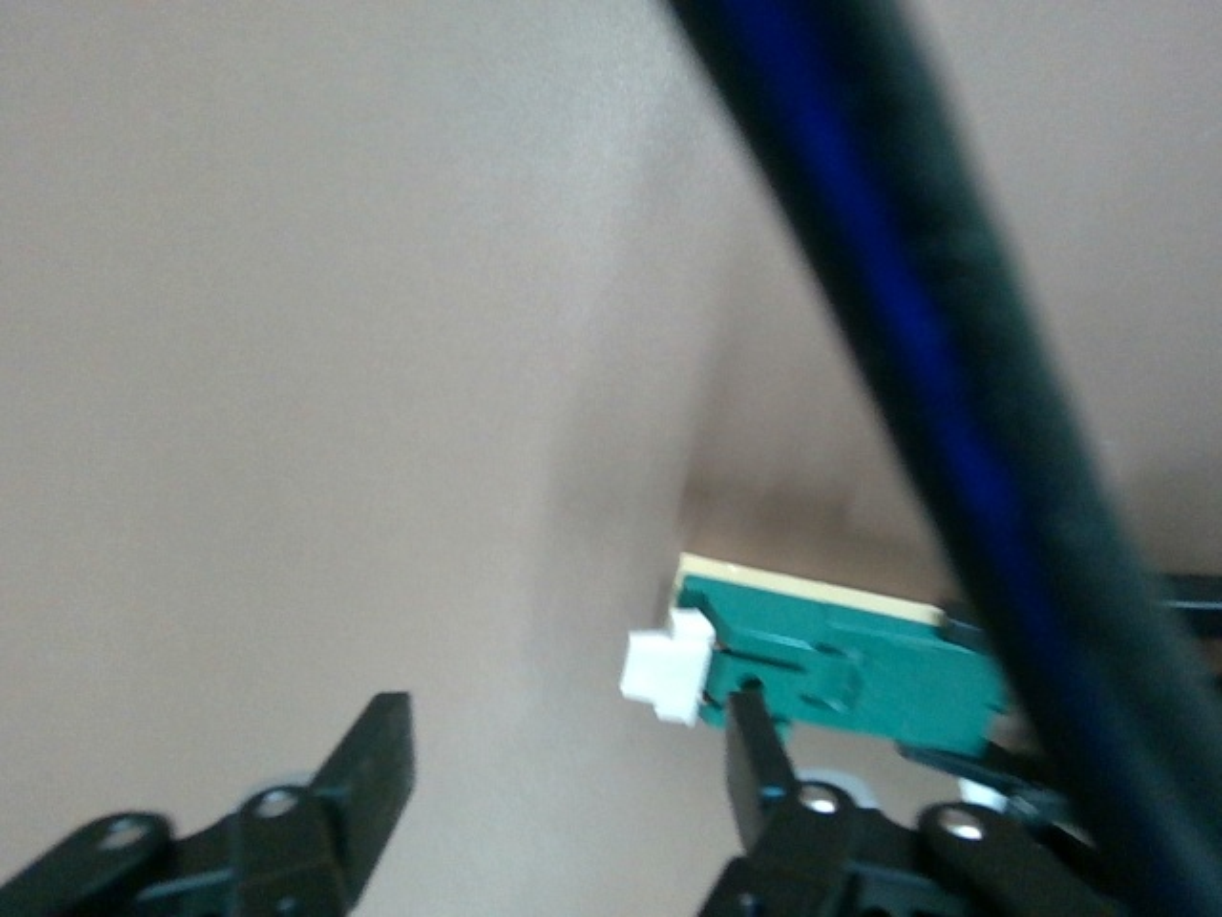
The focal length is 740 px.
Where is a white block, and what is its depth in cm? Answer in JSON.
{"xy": [665, 675], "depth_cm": 25.6}
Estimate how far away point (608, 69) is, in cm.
23.9
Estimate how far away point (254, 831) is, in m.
0.106
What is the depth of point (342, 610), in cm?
31.6
